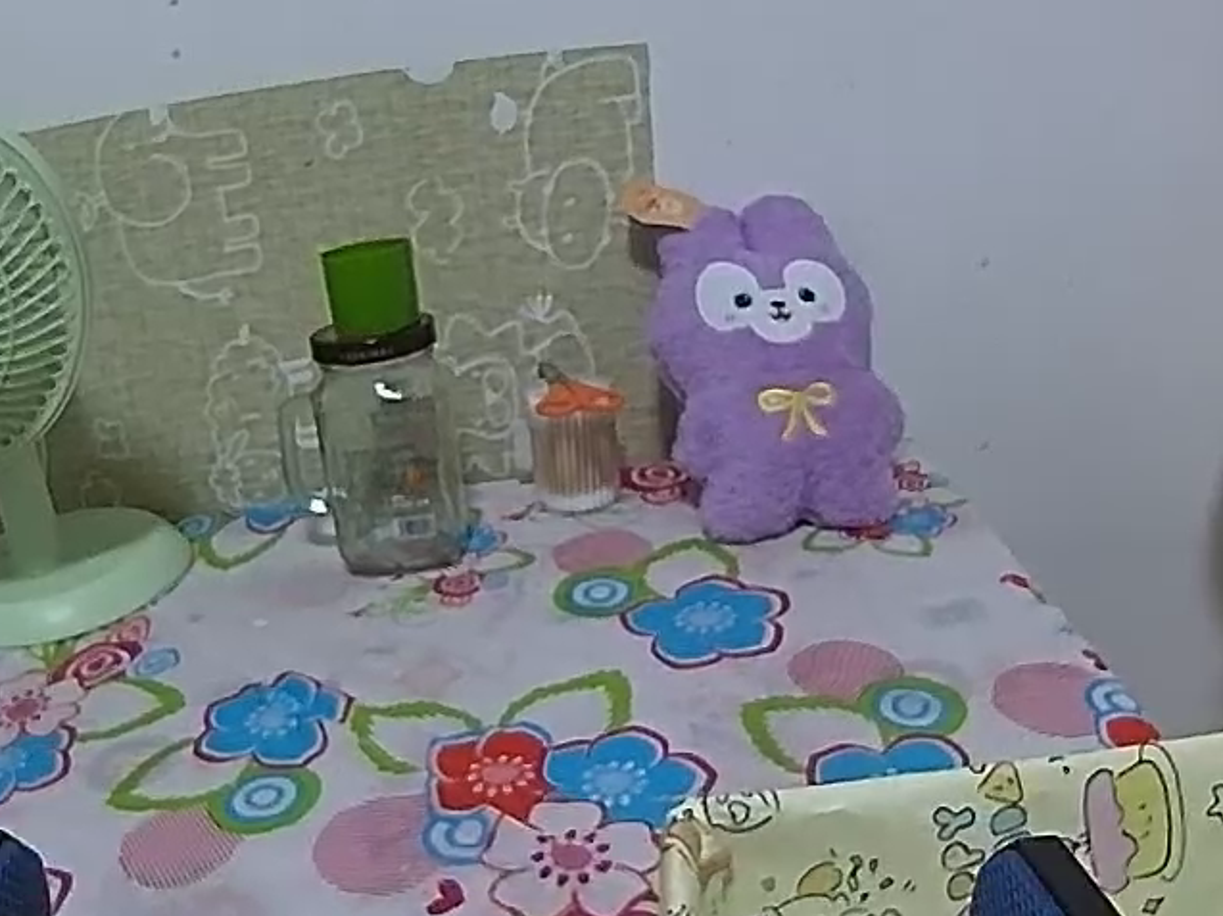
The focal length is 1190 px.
Query: Suppose the purple plush bunny near column 757, row 323 is pushed on its left side, camera view. Does it slide toward the small jar near column 394, row 471?
Result: no
Query: Suppose a robot labels objects in order along a horizontal pass, and the purple plush bunny near column 757, row 323 gets an earlier label than the small jar near column 394, row 471. Did it start at the right or left?
Result: right
